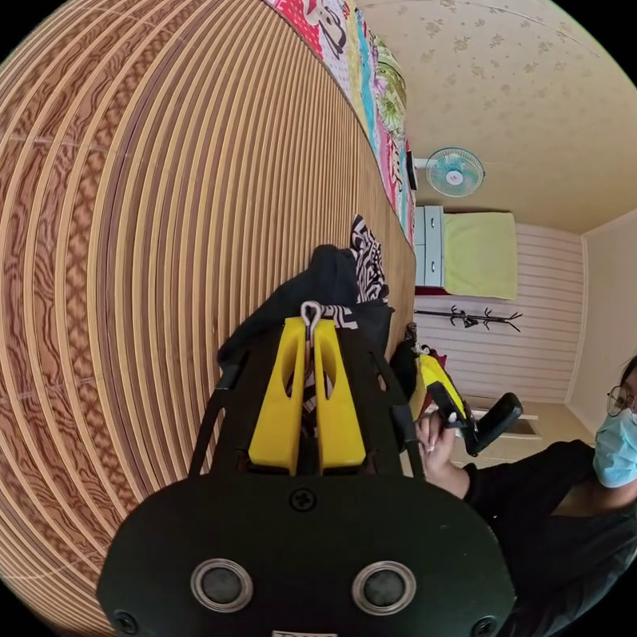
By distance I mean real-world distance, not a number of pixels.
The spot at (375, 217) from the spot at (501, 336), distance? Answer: About 317.7cm
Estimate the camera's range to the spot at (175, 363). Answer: About 11.9cm
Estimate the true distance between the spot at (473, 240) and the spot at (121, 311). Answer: About 318.8cm
